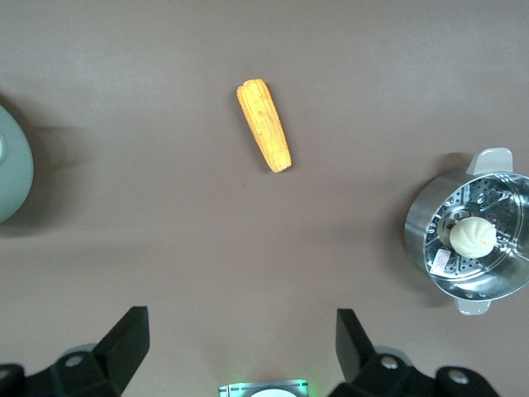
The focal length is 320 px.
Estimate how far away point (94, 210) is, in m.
0.582
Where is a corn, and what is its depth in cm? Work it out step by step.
Location: (254, 97)
Edge pixels: (248, 81), (283, 169)
Size in pixels = sqrt((283 - 248)**2 + (169 - 81)**2) = 95 px
Physical size ~ 15.2 cm
Distance from the camera = focal length * physical size / size in pixels = 320 * 15.2 / 95 = 51.2 cm
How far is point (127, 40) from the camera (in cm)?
51.4
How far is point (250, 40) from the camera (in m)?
0.522
